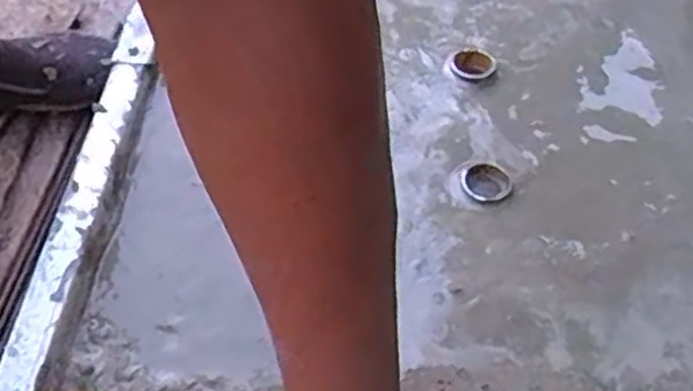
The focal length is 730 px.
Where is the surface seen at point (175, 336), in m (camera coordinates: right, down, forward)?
(-0.120, 0.100, 0.515)

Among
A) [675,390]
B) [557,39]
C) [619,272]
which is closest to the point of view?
[675,390]

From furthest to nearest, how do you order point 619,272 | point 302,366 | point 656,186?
point 656,186, point 619,272, point 302,366

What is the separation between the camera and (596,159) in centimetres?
63.5

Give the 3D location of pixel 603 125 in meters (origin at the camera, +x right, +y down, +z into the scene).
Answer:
(0.233, -0.063, 0.660)

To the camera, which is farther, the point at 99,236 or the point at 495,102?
the point at 495,102

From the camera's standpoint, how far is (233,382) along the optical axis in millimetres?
495

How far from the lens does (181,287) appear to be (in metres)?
0.544

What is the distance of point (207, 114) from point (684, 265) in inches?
17.09

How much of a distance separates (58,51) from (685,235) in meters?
0.676

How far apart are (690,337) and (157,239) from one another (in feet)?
1.335

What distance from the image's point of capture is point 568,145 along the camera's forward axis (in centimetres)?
64.2

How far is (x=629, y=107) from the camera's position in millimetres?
682

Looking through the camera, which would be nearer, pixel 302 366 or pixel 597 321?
pixel 302 366

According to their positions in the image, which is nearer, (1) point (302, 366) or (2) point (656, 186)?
(1) point (302, 366)

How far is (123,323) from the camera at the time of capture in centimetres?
51.8

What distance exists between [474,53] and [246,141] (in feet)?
1.528

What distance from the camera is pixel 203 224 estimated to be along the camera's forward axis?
583mm

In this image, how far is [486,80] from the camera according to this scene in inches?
27.00

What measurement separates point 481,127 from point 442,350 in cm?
23.1

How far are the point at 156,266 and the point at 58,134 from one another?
350 millimetres

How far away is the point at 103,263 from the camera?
54.7cm

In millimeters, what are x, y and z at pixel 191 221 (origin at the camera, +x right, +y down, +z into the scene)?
(-123, 22, 584)
